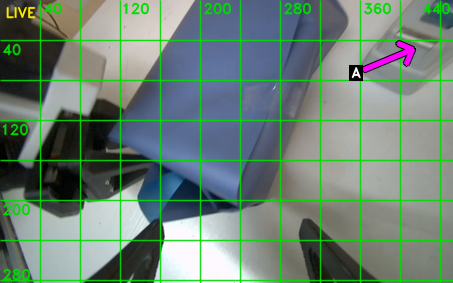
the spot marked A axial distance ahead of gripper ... 8.3 centimeters
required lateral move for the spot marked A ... Right
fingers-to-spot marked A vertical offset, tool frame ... Up: 9.1 centimeters
